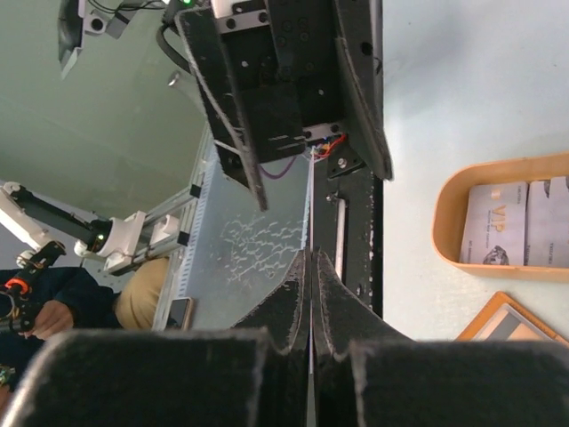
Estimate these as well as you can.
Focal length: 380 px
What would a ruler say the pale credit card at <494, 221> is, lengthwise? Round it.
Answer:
8 centimetres.
